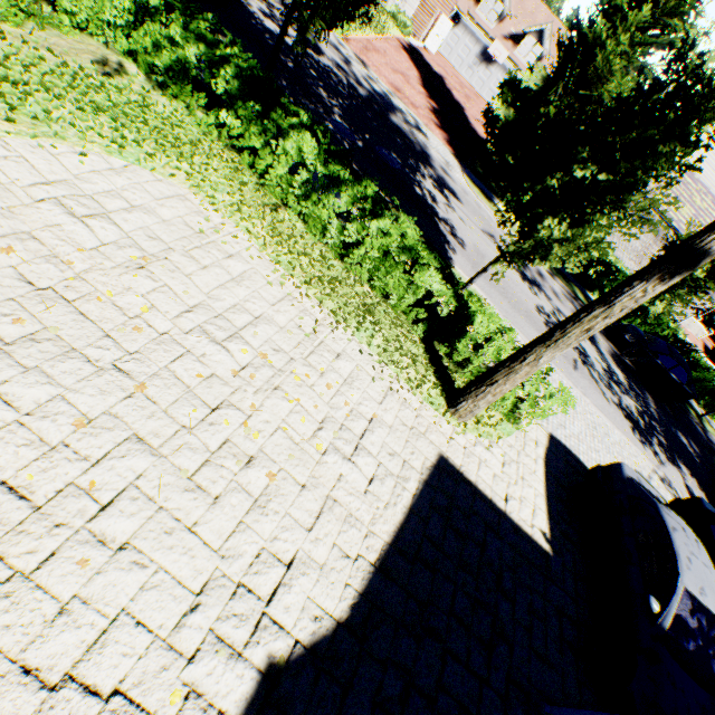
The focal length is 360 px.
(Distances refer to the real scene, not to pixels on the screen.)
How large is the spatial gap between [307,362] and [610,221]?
760 centimetres

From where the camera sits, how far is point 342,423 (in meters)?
5.59

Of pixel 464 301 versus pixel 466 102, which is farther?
pixel 466 102

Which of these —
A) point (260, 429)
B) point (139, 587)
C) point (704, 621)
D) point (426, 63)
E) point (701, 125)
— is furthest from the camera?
point (426, 63)

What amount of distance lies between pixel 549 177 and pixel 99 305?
902 cm

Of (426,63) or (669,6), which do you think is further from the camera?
(426,63)

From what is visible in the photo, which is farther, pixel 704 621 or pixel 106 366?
pixel 704 621

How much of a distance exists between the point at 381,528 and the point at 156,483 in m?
2.94

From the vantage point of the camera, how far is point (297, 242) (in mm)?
7379

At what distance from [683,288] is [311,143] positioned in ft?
62.4

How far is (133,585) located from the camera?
10.6 ft

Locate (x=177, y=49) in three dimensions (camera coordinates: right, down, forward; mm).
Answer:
(-3529, -6020, 6992)

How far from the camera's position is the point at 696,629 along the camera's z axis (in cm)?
565

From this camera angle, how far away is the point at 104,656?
2.91 m

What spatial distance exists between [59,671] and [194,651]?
0.98m

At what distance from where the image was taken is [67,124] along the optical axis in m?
5.64

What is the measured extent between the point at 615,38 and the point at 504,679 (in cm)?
2362

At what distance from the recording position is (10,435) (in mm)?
3303

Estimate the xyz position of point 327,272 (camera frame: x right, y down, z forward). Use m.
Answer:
(-0.62, -1.80, 7.52)

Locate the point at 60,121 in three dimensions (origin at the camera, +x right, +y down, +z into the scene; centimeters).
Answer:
(-464, -370, 560)

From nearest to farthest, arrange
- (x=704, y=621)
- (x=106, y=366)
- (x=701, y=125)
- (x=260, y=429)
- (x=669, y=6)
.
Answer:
(x=106, y=366) → (x=260, y=429) → (x=704, y=621) → (x=701, y=125) → (x=669, y=6)

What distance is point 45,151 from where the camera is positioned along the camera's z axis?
514 cm

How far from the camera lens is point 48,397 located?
3621 mm
